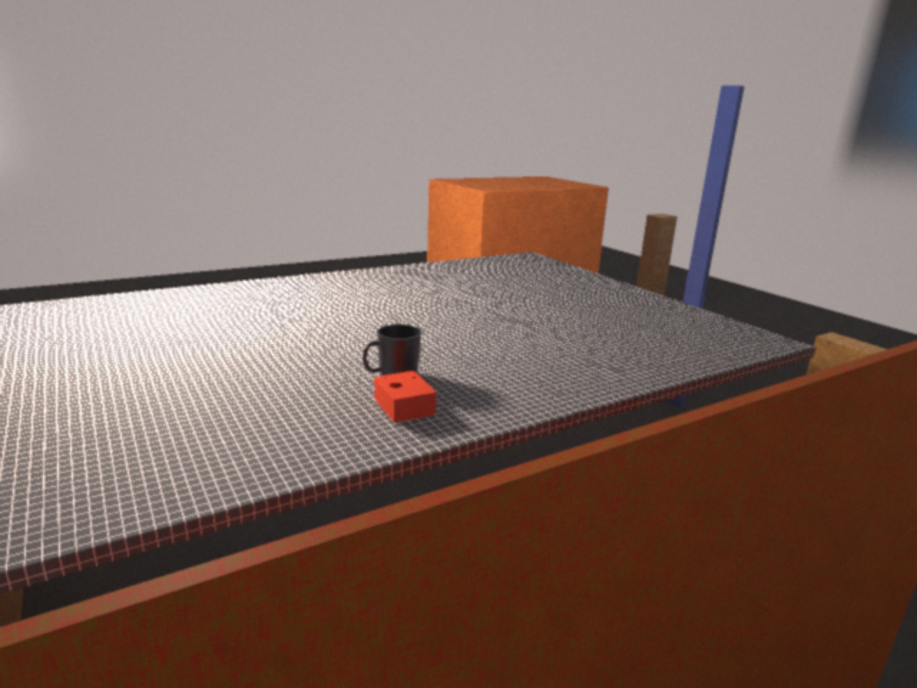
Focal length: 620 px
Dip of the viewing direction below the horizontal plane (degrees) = 21
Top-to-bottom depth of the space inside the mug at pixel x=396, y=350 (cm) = 9.9
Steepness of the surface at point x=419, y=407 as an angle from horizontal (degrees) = 90
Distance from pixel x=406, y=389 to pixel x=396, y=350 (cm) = 12.1
